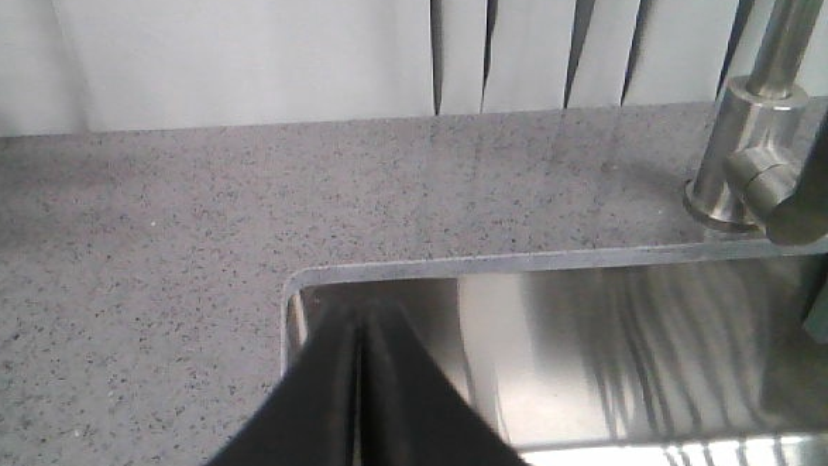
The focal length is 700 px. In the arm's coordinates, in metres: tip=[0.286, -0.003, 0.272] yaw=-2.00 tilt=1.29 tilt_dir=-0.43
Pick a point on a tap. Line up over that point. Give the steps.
Tap: at (751, 184)
Where the gripper would land: below the image
Offset right in the image ≈ 0.238 m
Offset up in the image ≈ 0.251 m
Image right, in the arm's axes = (cos(yaw), sin(yaw)) = (cos(-2.00), sin(-2.00)) = (-0.416, -0.909)
Image up, in the arm's axes = (-sin(yaw), cos(yaw)) = (0.909, -0.416)
Move = offset right × image right + offset up × image up = 0.238 × (-0.416, -0.909) + 0.251 × (0.909, -0.416) = (0.129, -0.321) m
New position = tip + move = (0.286, -0.003) + (0.129, -0.321) = (0.415, -0.324) m
Length of the move = √(0.129² + (-0.321)²) = 0.346 m
Lined up before the move (within 0.02 m)? 0.346 ≥ 0.02, so no
